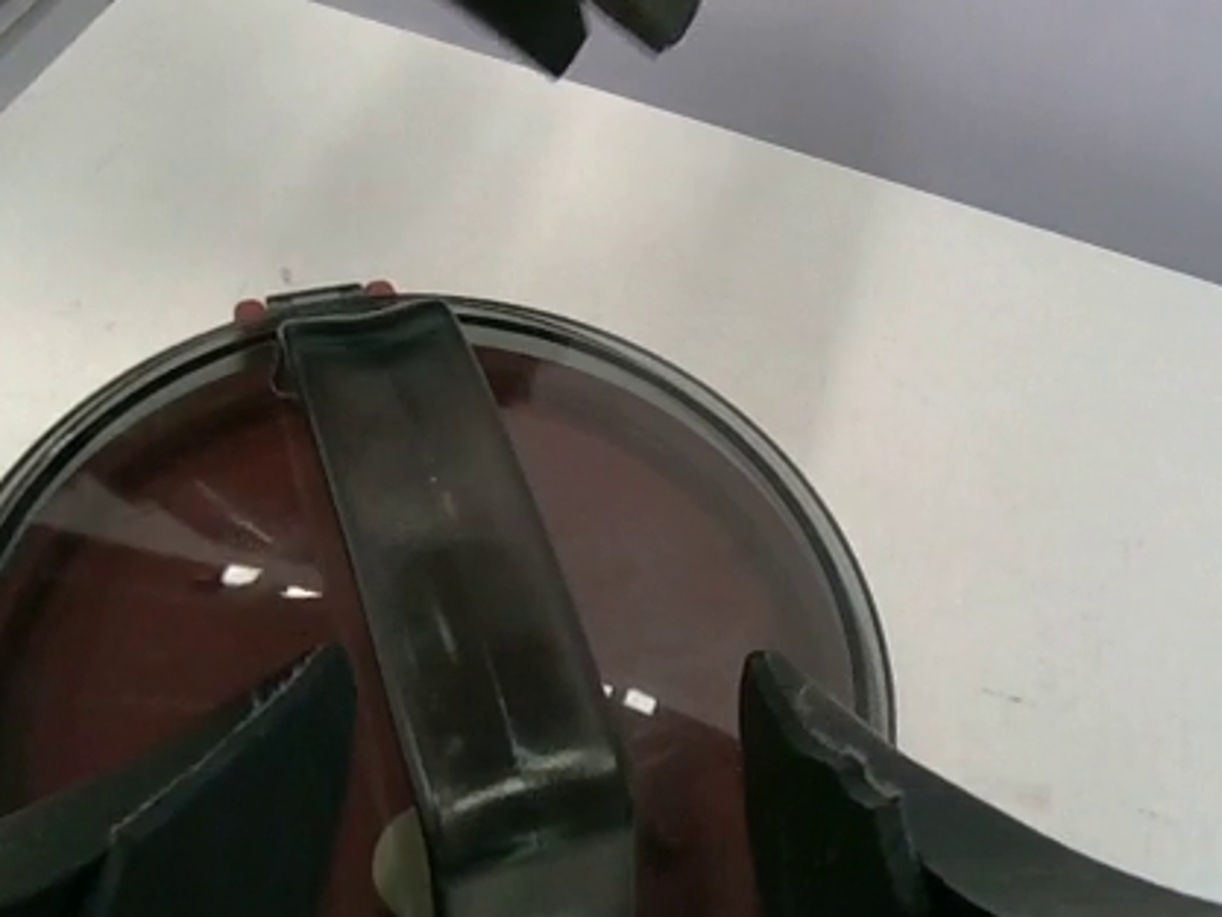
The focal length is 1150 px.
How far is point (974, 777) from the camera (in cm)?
33.7
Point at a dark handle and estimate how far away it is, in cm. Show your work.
Location: (484, 657)
Edges: (385, 681), (581, 629)
Size in pixels = √((581 − 385)² + (681 − 629)²) = 203 px
Actual size ≈ 2.3 cm
Depth = focal length × actual size ÷ size in pixels = 1150 × 2.3 ÷ 203 = 13.0 cm
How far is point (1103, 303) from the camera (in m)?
0.463
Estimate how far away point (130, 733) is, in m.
0.168
